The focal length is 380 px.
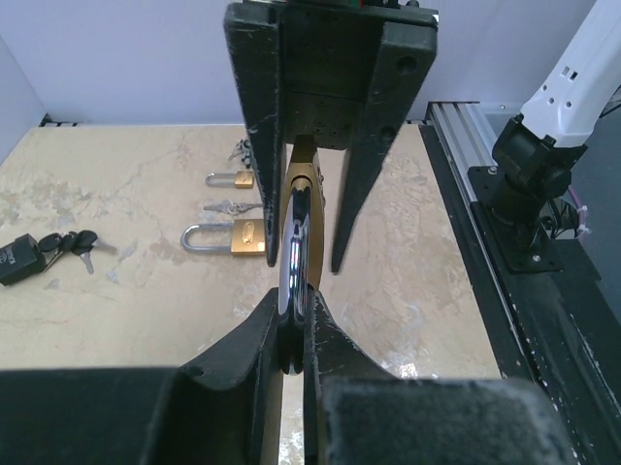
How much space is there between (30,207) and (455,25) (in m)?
0.722

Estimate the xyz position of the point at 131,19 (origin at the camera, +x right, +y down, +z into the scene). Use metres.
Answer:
(-0.297, -0.346, 0.599)

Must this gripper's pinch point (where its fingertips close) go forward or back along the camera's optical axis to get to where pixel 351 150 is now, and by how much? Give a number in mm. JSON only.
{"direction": "forward", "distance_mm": 30}

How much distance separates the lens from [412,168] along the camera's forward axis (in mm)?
614

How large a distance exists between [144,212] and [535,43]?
0.701 meters

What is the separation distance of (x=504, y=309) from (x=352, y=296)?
18.2 cm

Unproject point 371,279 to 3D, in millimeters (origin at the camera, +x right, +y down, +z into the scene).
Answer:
(68, 55, 474)

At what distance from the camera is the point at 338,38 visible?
0.156 m

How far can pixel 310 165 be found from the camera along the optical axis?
0.497ft

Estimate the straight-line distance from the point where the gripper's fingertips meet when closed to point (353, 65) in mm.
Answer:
105

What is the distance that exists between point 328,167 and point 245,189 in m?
0.137

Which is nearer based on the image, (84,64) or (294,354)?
(294,354)

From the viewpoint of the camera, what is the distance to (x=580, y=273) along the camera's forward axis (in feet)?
1.550

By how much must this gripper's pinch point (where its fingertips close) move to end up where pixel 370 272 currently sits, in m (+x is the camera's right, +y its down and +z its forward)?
(0.076, 0.023, 0.333)

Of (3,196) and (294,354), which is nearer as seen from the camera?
(294,354)

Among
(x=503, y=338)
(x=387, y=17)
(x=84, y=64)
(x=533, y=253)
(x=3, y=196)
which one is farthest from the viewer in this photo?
(x=84, y=64)

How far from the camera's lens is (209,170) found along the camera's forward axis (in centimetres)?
60.2

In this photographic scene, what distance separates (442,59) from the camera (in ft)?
2.177

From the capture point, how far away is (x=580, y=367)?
39.9cm

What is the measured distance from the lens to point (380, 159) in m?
0.179

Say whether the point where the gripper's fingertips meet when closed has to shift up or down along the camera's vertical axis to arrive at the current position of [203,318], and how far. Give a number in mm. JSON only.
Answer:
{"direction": "down", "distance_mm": 72}

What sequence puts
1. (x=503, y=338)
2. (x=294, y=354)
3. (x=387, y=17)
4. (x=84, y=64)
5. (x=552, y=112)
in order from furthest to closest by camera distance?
(x=84, y=64), (x=503, y=338), (x=552, y=112), (x=387, y=17), (x=294, y=354)

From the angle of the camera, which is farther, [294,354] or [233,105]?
[233,105]

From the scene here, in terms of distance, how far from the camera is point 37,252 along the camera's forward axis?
46.9 centimetres

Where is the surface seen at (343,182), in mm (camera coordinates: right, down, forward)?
(14, -27, 196)

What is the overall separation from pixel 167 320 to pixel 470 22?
2.116ft

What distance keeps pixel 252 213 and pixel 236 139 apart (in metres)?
0.183
